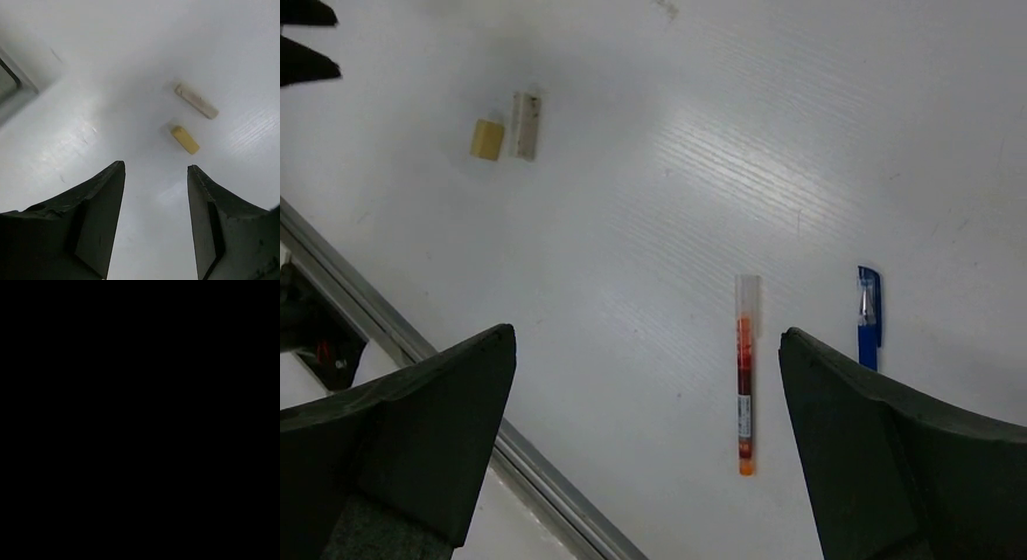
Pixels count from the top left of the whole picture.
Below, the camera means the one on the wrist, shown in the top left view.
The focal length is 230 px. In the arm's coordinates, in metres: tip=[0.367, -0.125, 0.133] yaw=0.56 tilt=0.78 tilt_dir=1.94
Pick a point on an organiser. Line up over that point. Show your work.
Organiser: at (1, 87)
Where the gripper would land: (139, 144)
Gap right in the image ≈ -0.142 m
Gap up in the image ≈ 0.060 m
Image right, in the arm's axes = (cos(yaw), sin(yaw)) = (cos(0.56), sin(0.56)) = (0.847, 0.531)
Image up, in the arm's axes = (-sin(yaw), cos(yaw)) = (-0.531, 0.847)
Move = gap right × image right + gap up × image up = -0.142 × (0.847, 0.531) + 0.060 × (-0.531, 0.847) = (-0.152, -0.025) m
Goal = tip + move = (0.367, -0.125) + (-0.152, -0.025) = (0.215, -0.150) m
Distance to move = √((-0.152)² + (-0.025)²) = 0.154 m
Lined up to begin with (within 0.02 m)? 0.154 ≥ 0.02, so no
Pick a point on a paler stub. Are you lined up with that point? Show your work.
Paler stub: at (195, 99)
Where the gripper would land: (139, 144)
Gap right in the image ≈ 0.060 m
Gap up in the image ≈ 0.051 m
Image right, in the arm's axes = (cos(yaw), sin(yaw)) = (cos(0.56), sin(0.56)) = (0.847, 0.531)
Image up, in the arm's axes = (-sin(yaw), cos(yaw)) = (-0.531, 0.847)
Move = gap right × image right + gap up × image up = 0.060 × (0.847, 0.531) + 0.051 × (-0.531, 0.847) = (0.024, 0.075) m
Goal = tip + move = (0.367, -0.125) + (0.024, 0.075) = (0.391, -0.050) m
Distance to move = √(0.024² + 0.075²) = 0.079 m
Lined up (within 0.02 m)? 0.079 ≥ 0.02, so no
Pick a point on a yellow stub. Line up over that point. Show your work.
Yellow stub: at (185, 140)
Where the gripper would land: (139, 144)
Gap right in the image ≈ 0.050 m
Gap up in the image ≈ 0.006 m
Image right, in the arm's axes = (cos(yaw), sin(yaw)) = (cos(0.56), sin(0.56)) = (0.847, 0.531)
Image up, in the arm's axes = (-sin(yaw), cos(yaw)) = (-0.531, 0.847)
Move = gap right × image right + gap up × image up = 0.050 × (0.847, 0.531) + 0.006 × (-0.531, 0.847) = (0.039, 0.032) m
Goal = tip + move = (0.367, -0.125) + (0.039, 0.032) = (0.406, -0.093) m
Distance to move = √(0.039² + 0.032²) = 0.050 m
Lined up to begin with (within 0.02 m)? 0.050 ≥ 0.02, so no
